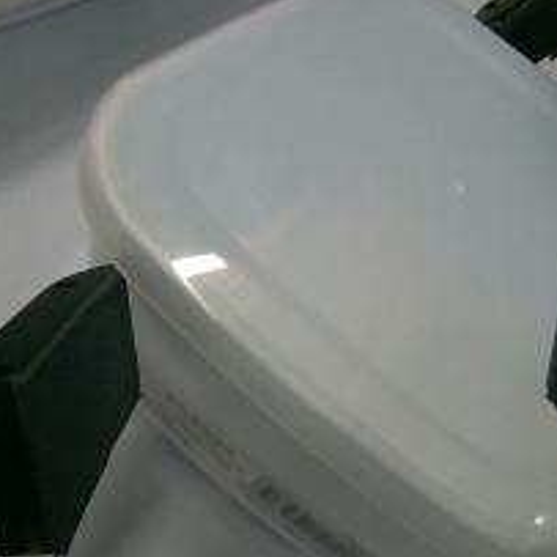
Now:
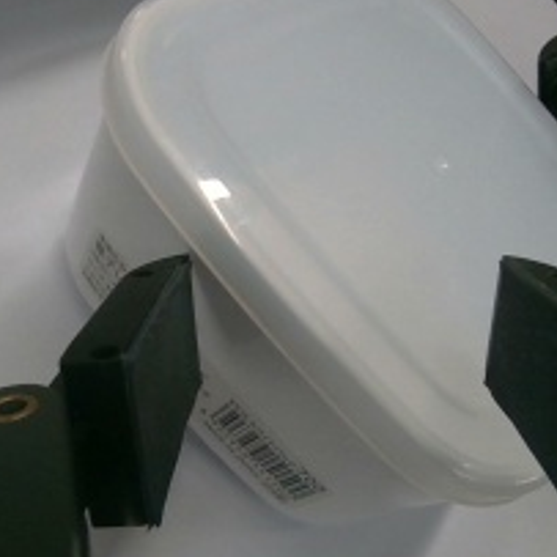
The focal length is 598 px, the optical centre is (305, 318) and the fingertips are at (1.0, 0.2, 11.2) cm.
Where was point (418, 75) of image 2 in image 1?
[417, 93]
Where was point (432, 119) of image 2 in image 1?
[436, 138]
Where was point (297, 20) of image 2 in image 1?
[277, 66]
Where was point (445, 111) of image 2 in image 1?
[451, 126]
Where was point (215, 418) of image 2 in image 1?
[253, 491]
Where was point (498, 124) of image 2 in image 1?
[522, 130]
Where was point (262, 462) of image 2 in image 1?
[308, 532]
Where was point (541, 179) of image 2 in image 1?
out of view
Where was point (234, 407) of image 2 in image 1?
[267, 481]
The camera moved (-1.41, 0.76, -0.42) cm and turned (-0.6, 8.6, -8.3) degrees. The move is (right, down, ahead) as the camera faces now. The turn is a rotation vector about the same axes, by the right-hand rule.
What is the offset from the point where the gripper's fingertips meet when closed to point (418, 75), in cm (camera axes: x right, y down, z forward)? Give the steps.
Match in image 1: (417, 93)
Lens distortion: small
Without the rotation = (417, 93) rotated by (0.6, -8.6, 8.3) degrees = (358, 102)
Shift in x = 358 - 418 = -60 px
Pixels from centre = 358 - 305 = 53 px
Depth = (focal length * move right - pixels from centre * move ahead) / shift = (598 * (-1.41) - 53 * (-0.42)) / (-60) = (-843.18 - (-22.26)) / (-60) = -820.92 / (-60) = 13.7 cm
Right of the camera = (x - centre x) * depth / focal length = (418 - 305) * 13.7 / 598 = 2.6 cm
Down from the camera = (y - centre y) * depth / focal length = (75 - 318) * 13.7 / 598 = -5.6 cm
From the fingertips = (right, down, depth) - fingertips = (2.6, -5.6, 13.7) - (1.0, 0.2, 11.2) = (1.6, -5.8, 2.5) cm
Would the fingertips close on that exact spot? no
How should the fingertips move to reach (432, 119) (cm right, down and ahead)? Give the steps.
Match in image 1: (436, 138)
Lens distortion: small
Without the rotation = (436, 138) rotated by (0.6, -8.6, 8.3) degrees = (369, 150)
Shift in x = 369 - 432 = -63 px
Pixels from centre = 369 - 305 = 64 px
Depth = (focal length * move right - pixels from centre * move ahead) / shift = (598 * (-1.41) - 64 * (-0.42)) / (-63) = (-843.18 - (-26.88)) / (-63) = -816.3 / (-63) = 13.0 cm
Right of the camera = (x - centre x) * depth / focal length = (432 - 305) * 13.0 / 598 = 2.8 cm
Down from the camera = (y - centre y) * depth / focal length = (119 - 318) * 13.0 / 598 = -4.3 cm
From the fingertips = (right, down, depth) - fingertips = (2.8, -4.3, 13.0) - (1.0, 0.2, 11.2) = (1.8, -4.5, 1.8) cm
Would the fingertips close on that exact spot? no
